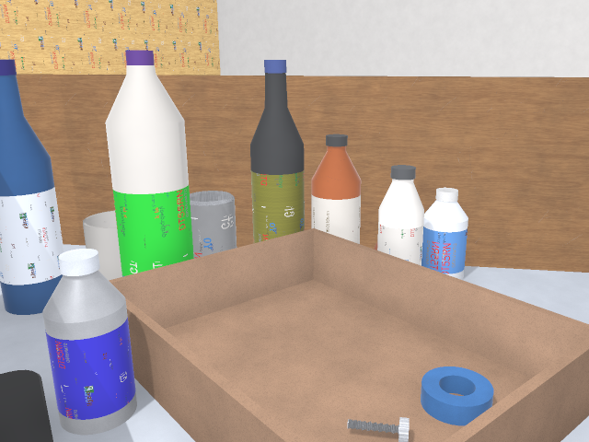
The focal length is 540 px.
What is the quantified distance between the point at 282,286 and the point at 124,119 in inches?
11.53

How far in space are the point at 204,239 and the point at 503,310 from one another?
16.71 inches

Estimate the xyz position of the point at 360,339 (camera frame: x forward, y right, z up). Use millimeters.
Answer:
(603, 73, -132)

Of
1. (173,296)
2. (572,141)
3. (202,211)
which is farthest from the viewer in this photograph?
(572,141)

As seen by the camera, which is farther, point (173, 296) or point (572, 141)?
point (572, 141)

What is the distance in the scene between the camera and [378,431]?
453mm

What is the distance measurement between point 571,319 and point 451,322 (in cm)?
13.3

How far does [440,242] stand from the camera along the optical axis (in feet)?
2.426

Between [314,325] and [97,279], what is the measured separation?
271 mm

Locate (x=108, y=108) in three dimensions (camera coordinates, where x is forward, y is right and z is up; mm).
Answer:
(1238, -416, 252)

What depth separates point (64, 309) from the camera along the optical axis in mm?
439

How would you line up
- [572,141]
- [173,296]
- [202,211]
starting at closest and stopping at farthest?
[173,296]
[202,211]
[572,141]

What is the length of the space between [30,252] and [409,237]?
1.494 feet

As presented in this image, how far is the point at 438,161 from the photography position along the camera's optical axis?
112.7 centimetres

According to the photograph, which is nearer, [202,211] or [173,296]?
[173,296]

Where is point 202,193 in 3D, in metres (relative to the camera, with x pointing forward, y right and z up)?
(0.816, -0.137, 0.040)

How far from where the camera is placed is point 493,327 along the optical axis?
54.5cm

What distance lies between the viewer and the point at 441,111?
109.8 centimetres

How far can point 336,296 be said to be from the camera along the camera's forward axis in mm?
712

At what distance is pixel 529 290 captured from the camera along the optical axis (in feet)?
2.387

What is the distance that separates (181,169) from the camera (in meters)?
0.646

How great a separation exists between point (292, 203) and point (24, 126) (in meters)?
0.343
